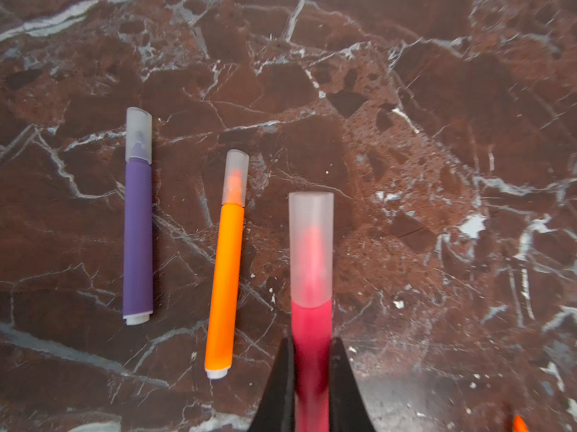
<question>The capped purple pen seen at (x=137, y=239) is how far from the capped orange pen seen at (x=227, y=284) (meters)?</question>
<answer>Best guess: 0.064m.</answer>
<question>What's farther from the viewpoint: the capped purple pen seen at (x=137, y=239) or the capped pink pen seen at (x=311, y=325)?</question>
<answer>The capped purple pen is the more distant one.</answer>
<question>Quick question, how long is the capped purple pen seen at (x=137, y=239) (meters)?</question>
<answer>About 0.137m, I think.</answer>
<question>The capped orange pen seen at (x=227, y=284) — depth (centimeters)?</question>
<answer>Estimated at 15.2cm.</answer>
